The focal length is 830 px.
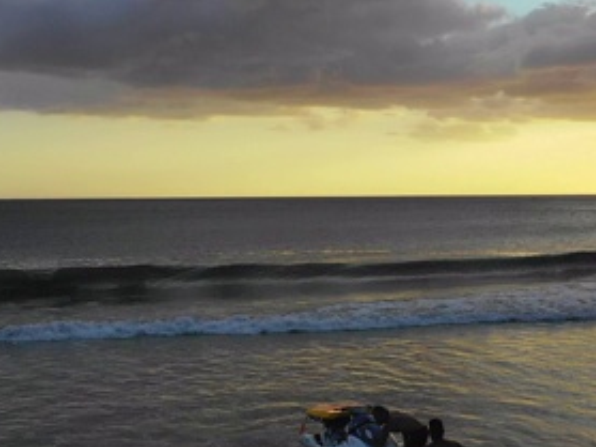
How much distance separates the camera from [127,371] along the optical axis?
2195 cm

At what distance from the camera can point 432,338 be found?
25448 mm

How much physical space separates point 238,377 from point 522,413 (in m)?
7.40

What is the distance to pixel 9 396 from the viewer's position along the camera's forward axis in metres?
19.4

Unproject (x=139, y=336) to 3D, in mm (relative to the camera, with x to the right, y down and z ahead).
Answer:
(-5016, 3641, 27046)

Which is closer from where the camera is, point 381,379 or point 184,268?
point 381,379

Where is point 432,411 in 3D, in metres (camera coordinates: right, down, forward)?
(2.78, 3.88, 16.92)

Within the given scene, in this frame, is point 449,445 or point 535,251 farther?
point 535,251

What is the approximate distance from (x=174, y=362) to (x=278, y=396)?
5.06 m

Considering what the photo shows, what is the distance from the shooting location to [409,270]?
49.2 m

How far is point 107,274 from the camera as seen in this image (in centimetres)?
4796

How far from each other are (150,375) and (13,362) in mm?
4630

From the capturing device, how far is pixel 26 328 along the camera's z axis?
2776 cm

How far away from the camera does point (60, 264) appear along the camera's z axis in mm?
58476

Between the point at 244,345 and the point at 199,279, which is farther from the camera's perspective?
the point at 199,279

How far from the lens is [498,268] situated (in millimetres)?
49565

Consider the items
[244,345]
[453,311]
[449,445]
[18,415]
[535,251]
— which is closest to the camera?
[449,445]

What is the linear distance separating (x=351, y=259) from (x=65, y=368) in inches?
1461

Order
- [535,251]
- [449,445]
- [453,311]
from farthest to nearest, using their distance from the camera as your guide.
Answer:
[535,251], [453,311], [449,445]

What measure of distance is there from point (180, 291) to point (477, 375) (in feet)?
75.9

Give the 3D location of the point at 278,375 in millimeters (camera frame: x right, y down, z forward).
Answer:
(-458, 3797, 20813)

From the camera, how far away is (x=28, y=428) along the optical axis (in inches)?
653

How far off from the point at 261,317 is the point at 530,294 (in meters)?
11.7
